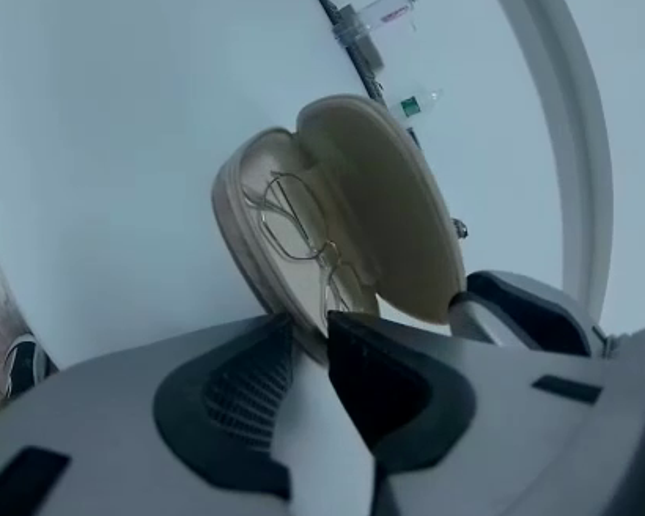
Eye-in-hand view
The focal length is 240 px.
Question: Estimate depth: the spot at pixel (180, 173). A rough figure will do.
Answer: 10 centimeters.

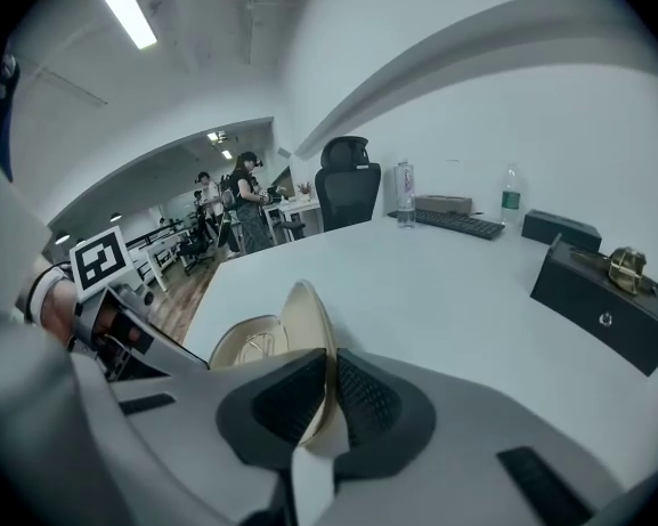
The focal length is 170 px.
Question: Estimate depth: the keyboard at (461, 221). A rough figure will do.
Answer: 49 centimeters.

